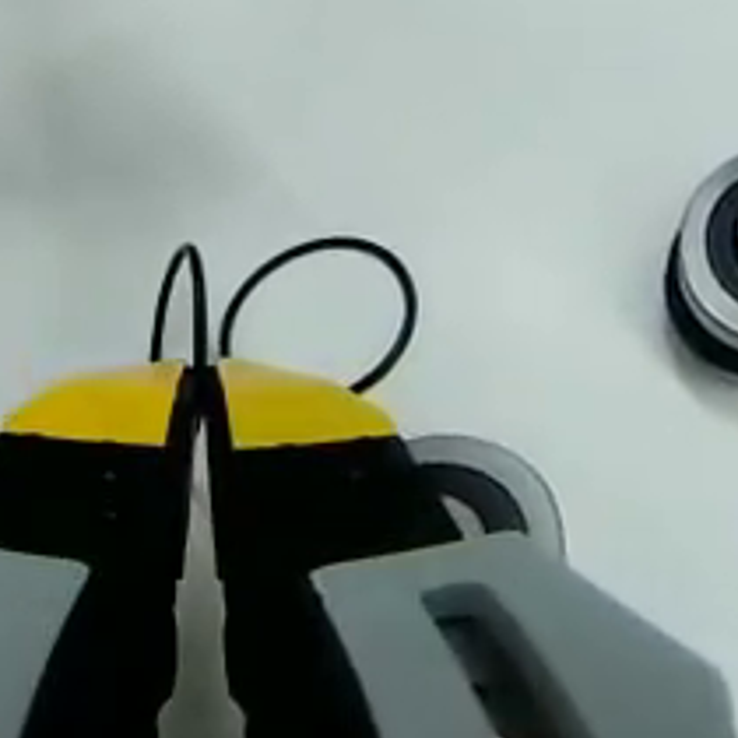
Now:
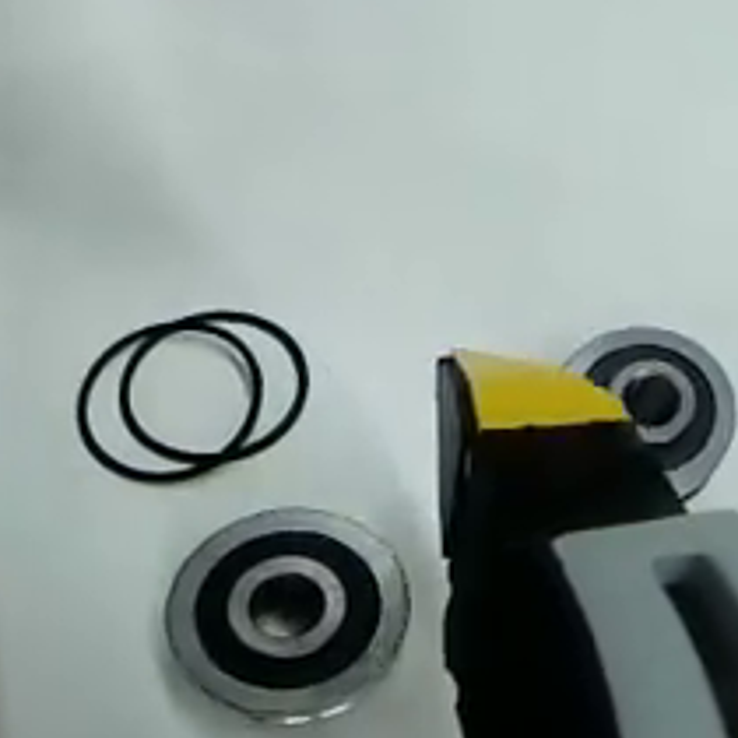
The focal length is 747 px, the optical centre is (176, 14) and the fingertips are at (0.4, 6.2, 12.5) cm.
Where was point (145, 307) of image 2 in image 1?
[232, 258]
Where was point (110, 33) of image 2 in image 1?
[144, 5]
